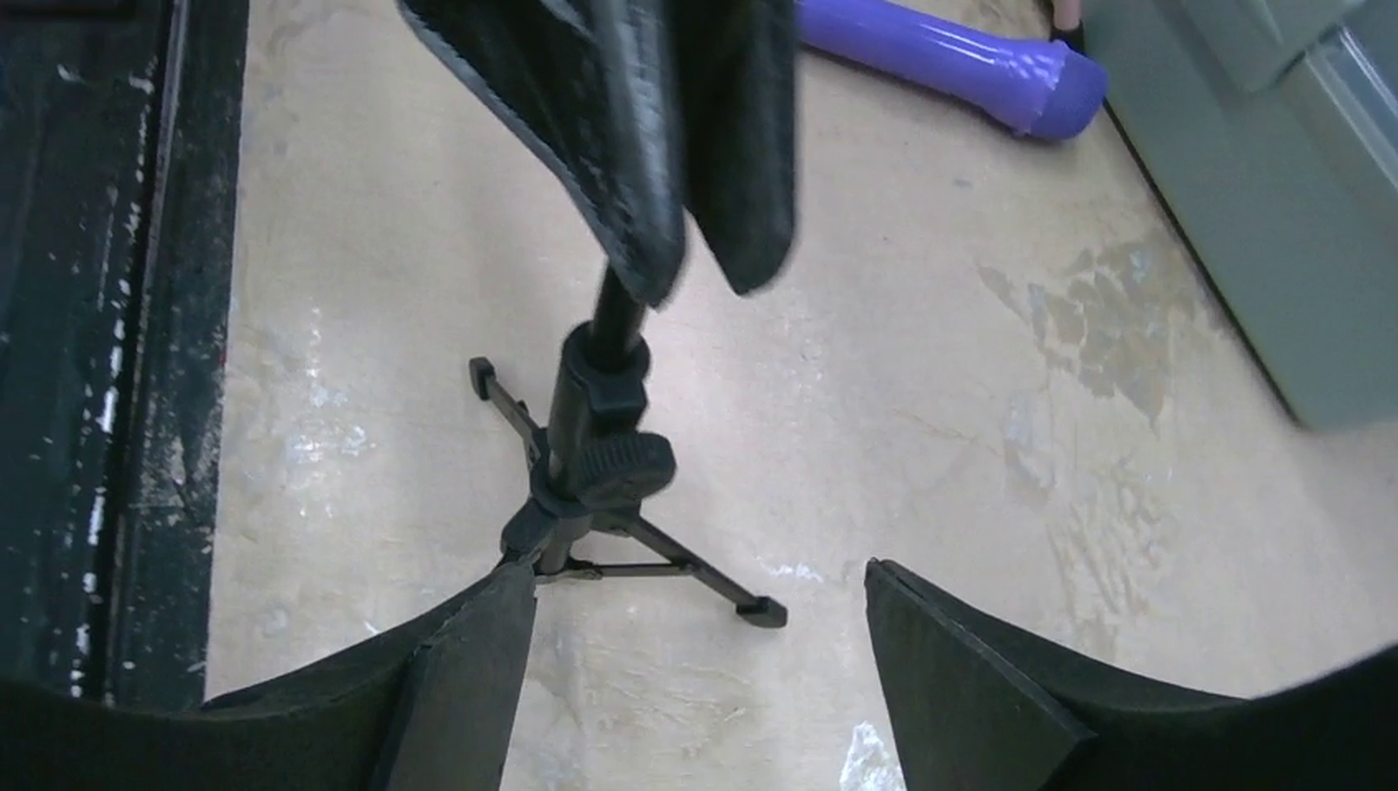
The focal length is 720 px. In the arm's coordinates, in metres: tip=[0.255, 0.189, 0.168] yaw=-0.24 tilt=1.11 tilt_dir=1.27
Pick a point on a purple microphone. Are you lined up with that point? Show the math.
Purple microphone: at (1026, 81)
Spot straight below the gripper: (652, 633)
Gap right in the picture ≈ 0.192 m
Gap up in the picture ≈ 0.277 m
Picture right, in the arm's axes = (cos(yaw), sin(yaw)) = (cos(-0.24), sin(-0.24)) = (0.971, -0.238)
Picture up, in the arm's axes = (-sin(yaw), cos(yaw)) = (0.238, 0.971)
Move = gap right × picture right + gap up × picture up = 0.192 × (0.971, -0.238) + 0.277 × (0.238, 0.971) = (0.252, 0.223) m
New position = tip + move = (0.255, 0.189) + (0.252, 0.223) = (0.507, 0.412) m
Distance to move = √(0.252² + 0.223²) = 0.337 m
Lined up (within 0.02 m)? 0.337 ≥ 0.02, so no
